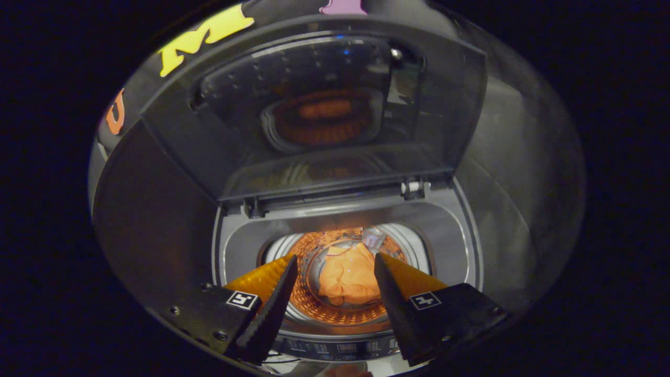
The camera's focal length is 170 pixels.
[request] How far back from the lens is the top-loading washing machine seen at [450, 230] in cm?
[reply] 17.1 cm
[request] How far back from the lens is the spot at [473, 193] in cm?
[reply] 39.5 cm
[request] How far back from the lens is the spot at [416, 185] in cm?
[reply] 17.5 cm
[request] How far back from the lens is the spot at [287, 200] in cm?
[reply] 19.6 cm
